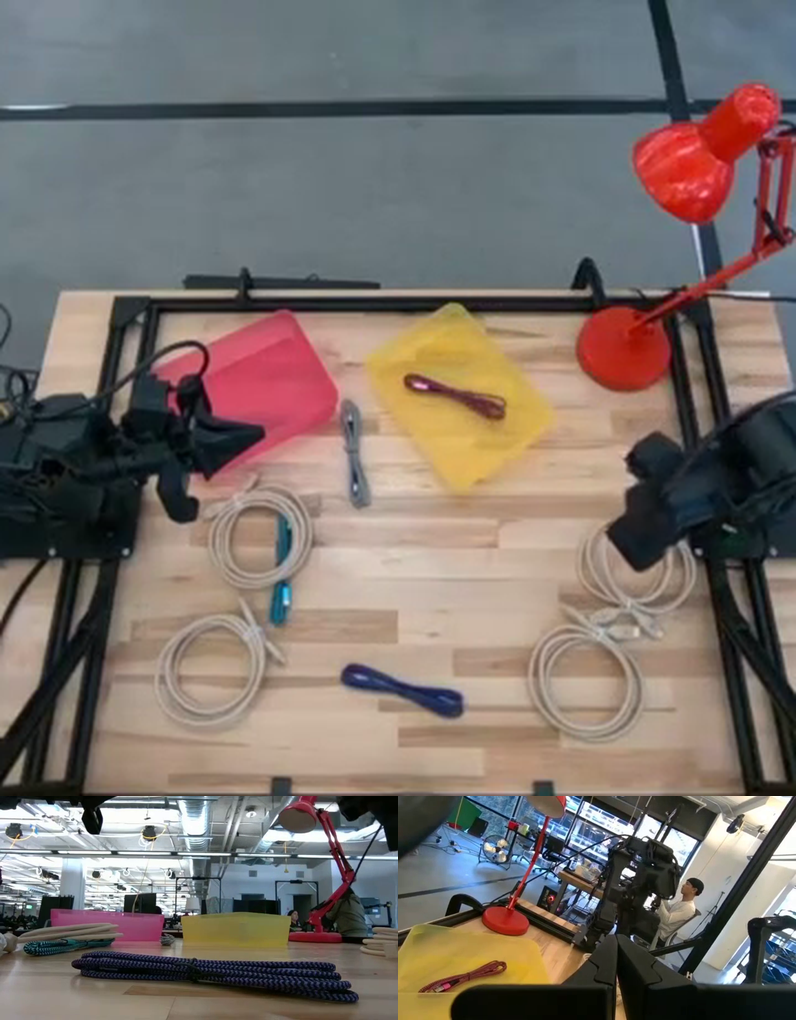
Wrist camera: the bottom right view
From the camera, how far is the point at [469, 950]? -> 0.47 meters
From the camera, how far is the point at [751, 827]? -> 4.27 meters
From the camera, how far is the point at [522, 810]? -> 4.53 meters
